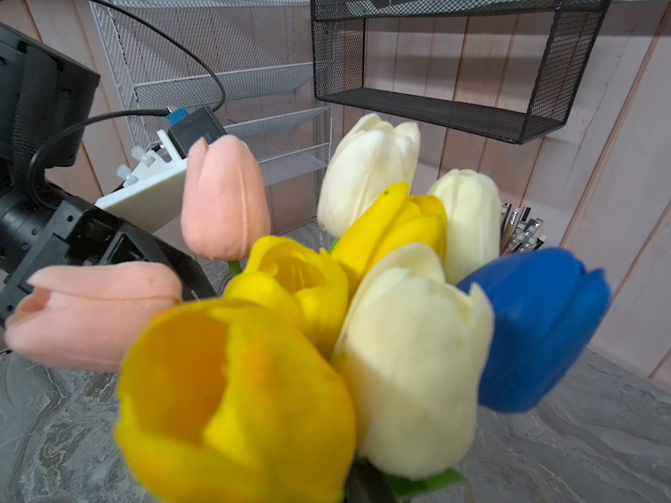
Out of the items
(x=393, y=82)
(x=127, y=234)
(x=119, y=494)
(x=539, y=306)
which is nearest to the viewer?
(x=539, y=306)

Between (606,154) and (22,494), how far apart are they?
730 mm

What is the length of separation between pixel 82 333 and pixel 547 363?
0.12 metres

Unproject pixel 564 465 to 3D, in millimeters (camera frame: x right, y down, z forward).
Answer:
(227, 200, 335)

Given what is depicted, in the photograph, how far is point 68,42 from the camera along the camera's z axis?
1.424ft

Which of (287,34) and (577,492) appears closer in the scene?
(577,492)

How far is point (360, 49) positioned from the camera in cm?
57.9

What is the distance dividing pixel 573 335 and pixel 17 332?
14.3 cm

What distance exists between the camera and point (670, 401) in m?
0.39

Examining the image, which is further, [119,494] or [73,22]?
[73,22]

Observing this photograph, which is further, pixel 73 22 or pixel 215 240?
pixel 73 22

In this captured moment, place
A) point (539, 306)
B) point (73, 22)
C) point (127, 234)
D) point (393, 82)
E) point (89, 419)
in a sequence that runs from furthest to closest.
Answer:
point (393, 82) → point (73, 22) → point (89, 419) → point (127, 234) → point (539, 306)

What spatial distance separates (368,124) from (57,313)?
0.376 ft

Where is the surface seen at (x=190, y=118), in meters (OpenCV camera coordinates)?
(-0.090, -0.077, 0.198)

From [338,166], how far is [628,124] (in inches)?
17.14

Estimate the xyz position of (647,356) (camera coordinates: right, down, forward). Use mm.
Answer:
(395, 125, 435)

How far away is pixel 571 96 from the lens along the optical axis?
37.5cm

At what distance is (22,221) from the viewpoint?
0.17 metres

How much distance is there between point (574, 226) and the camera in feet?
1.51

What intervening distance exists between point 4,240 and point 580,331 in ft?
0.82

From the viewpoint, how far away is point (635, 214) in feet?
1.34

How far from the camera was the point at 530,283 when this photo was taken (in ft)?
0.27

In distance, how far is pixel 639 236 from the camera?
411 millimetres
